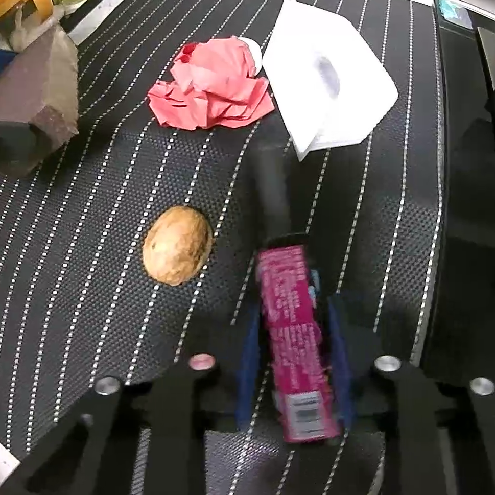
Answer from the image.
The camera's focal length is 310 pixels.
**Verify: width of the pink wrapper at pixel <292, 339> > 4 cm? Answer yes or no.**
no

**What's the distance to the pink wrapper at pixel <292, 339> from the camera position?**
I'd estimate 0.105 m.

